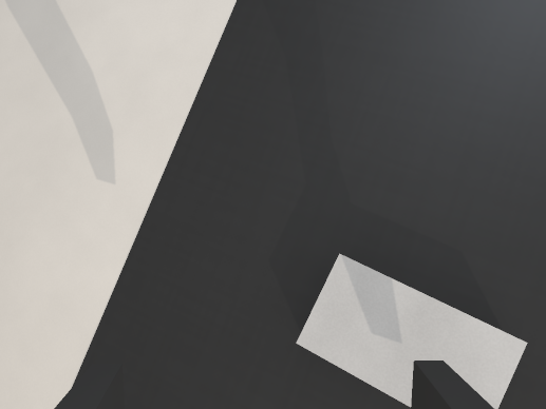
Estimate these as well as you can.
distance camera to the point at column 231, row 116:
21 cm
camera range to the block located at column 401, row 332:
15 cm
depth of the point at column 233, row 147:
20 cm
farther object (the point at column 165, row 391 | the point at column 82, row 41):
the point at column 82, row 41
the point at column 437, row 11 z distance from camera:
20 cm
